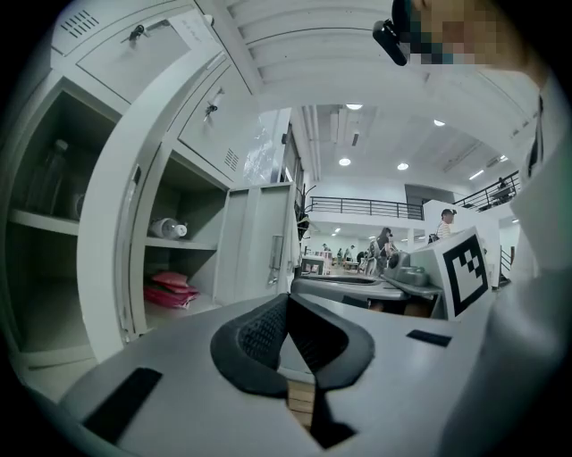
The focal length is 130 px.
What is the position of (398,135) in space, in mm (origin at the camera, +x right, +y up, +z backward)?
(3808, 3166, -3299)

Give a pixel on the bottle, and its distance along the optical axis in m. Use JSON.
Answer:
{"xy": [167, 229], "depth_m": 0.312}

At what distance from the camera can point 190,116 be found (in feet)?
0.817

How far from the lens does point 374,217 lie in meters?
5.635

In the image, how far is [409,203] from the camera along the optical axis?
16.804 ft

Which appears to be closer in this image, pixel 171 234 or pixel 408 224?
pixel 171 234

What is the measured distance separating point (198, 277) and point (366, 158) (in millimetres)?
6595

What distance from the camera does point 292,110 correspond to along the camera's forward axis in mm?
3017

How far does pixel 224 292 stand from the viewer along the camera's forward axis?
1.304 feet

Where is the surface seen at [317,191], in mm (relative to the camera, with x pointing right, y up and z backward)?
(1552, 1815, -6612)

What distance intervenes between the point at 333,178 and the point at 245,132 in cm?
688.5

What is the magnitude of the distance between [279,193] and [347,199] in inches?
257.83

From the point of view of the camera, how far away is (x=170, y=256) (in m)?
0.558

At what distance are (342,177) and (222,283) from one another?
7.268 meters

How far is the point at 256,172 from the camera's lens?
78.4 cm

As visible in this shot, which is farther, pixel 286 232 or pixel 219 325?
pixel 286 232

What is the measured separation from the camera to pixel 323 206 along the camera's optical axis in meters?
6.431

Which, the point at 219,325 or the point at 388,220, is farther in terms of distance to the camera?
the point at 388,220
